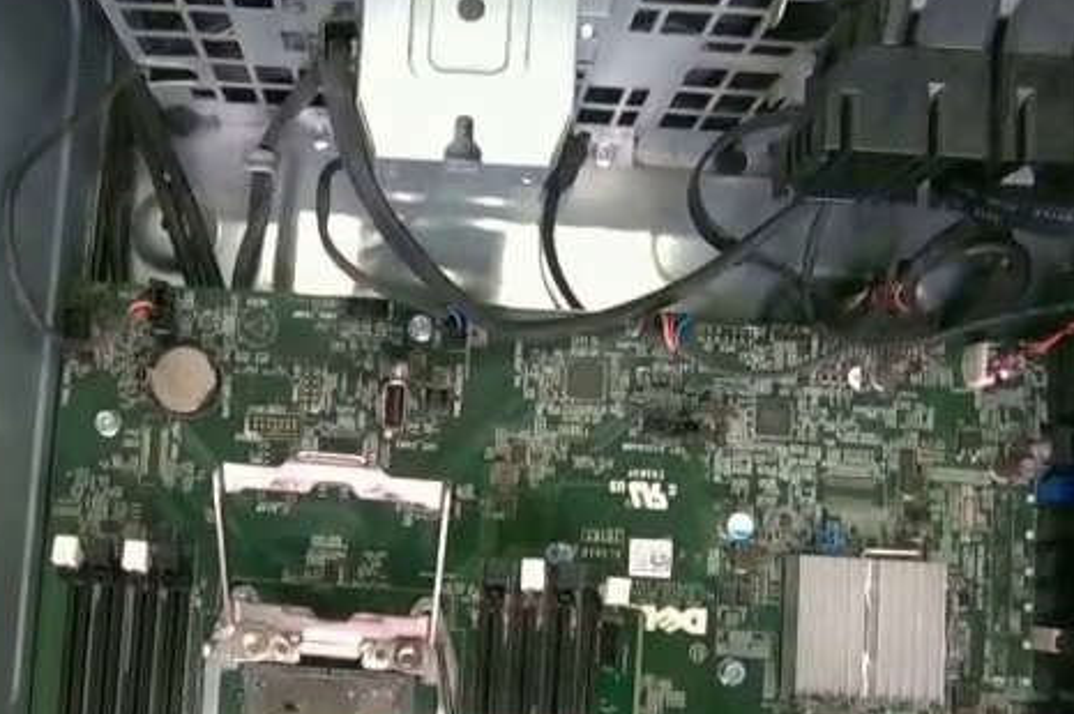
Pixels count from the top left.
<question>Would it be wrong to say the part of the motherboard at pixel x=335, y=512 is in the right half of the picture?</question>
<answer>yes</answer>
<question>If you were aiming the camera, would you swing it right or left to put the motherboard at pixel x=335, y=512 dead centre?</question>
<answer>left</answer>
